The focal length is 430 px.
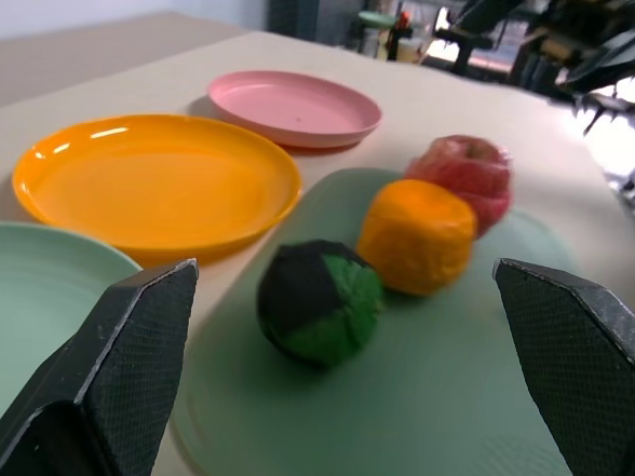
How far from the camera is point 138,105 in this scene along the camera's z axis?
1.457ft

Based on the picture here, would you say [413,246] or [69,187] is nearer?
[413,246]

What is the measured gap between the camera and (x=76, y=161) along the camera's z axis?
0.323 metres

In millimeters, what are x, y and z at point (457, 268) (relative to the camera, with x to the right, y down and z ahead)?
(81, 18, 249)

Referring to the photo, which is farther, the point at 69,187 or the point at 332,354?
the point at 69,187

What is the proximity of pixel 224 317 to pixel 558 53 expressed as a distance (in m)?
0.271

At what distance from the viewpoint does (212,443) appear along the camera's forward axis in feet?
0.551

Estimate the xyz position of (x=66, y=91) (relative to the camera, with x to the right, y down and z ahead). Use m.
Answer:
(-0.271, -0.159, 0.448)

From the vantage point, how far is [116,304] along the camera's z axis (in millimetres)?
70

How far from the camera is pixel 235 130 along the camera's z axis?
382mm

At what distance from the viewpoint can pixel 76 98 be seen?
435mm

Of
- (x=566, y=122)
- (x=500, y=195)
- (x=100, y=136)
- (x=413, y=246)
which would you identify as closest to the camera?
(x=413, y=246)

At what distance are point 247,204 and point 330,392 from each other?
163mm

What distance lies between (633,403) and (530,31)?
1.002 ft

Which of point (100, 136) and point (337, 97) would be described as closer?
point (100, 136)

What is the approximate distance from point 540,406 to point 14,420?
0.088m

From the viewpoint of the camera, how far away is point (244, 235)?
0.266 metres

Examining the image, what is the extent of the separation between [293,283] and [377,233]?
7.5cm

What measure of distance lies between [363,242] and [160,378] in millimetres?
186

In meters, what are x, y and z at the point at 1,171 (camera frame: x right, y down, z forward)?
(-0.230, -0.049, 0.301)

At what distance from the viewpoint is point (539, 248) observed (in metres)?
0.329

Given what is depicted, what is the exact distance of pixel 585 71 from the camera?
9.13 inches

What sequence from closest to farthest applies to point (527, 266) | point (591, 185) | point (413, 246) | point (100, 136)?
1. point (527, 266)
2. point (413, 246)
3. point (100, 136)
4. point (591, 185)
